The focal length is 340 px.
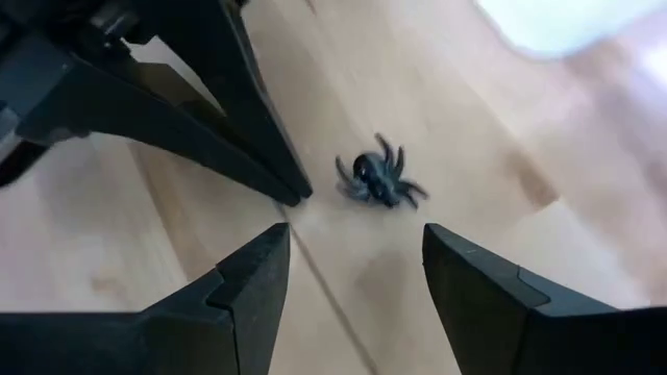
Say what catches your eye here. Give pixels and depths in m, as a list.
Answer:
- spider [377,179]: 0.124 m

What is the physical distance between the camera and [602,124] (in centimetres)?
12.0

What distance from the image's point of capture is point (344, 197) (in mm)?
128

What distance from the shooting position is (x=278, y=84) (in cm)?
14.3

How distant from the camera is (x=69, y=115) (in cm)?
8.8

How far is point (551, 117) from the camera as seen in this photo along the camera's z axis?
123mm

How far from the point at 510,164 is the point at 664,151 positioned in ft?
0.17

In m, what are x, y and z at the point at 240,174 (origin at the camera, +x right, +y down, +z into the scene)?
(-0.030, -0.004, 0.113)

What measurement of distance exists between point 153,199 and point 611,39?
7.44 inches

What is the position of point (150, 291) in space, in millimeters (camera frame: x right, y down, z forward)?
(-70, 41, 131)

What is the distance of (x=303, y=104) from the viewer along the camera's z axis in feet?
0.46

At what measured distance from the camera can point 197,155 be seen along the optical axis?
107 millimetres

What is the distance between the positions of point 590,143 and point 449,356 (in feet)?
0.29

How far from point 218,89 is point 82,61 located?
33mm

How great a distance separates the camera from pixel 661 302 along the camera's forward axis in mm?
106

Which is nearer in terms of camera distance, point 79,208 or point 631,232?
point 631,232

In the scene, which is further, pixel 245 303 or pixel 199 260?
pixel 199 260
